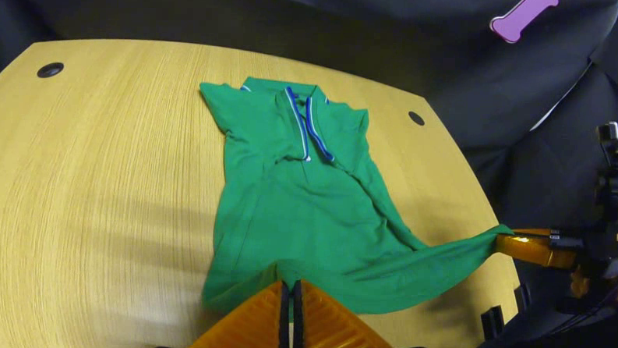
Q: Give me the range from the camera to pixel x=449, y=91. Reply in plain English.
A: Maybe 510 mm.
Q: How far back from the lens is the green shirt @ x=301, y=220? Reply in plain English.
A: I'd estimate 292 mm.
Q: Pixel x=200, y=232 is how far from the camera? Reply in plain English.
A: Maybe 242 mm.
Q: Pixel x=188, y=152 and pixel x=265, y=143: which of them is farther from the lens? Reply in plain English.
A: The farther one is pixel x=265, y=143.
Q: From the camera, how far is pixel x=172, y=170? Reply in plain English.
A: Approximately 264 mm.
